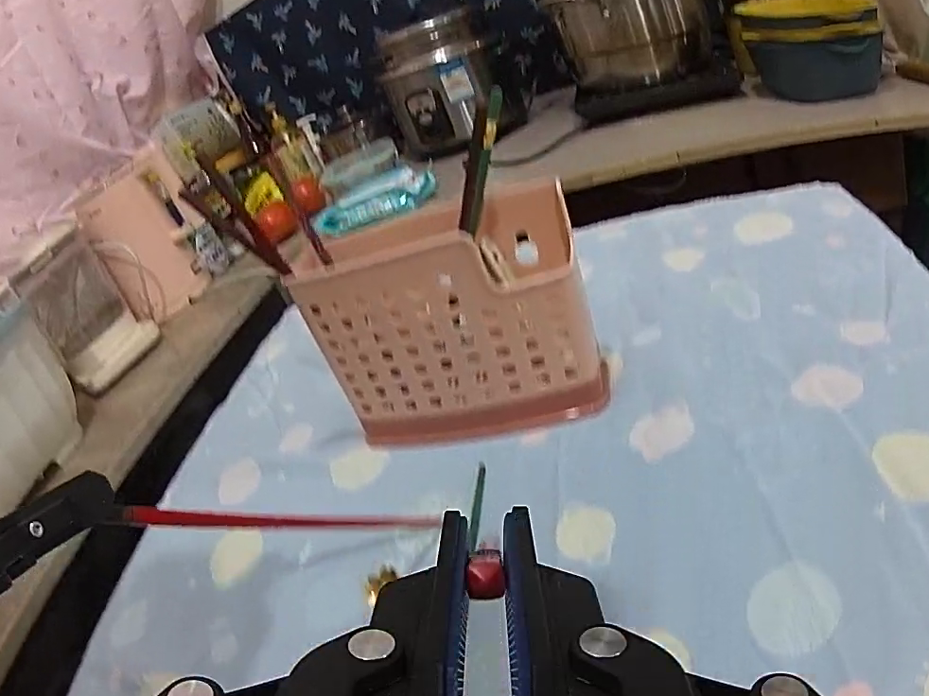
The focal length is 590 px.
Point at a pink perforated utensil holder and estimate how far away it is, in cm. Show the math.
Position in the image: (434, 349)
Edges: (417, 210), (473, 437)
Size in pixels = √((473 − 417)² + (437 − 210)²) = 234 px
Physical size ≈ 16.1 cm
Distance from the camera = focal length × physical size / size in pixels = 590 × 16.1 / 234 = 40.6 cm
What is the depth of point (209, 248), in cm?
94.2
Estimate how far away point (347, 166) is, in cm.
99.0
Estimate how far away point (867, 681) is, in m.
0.188
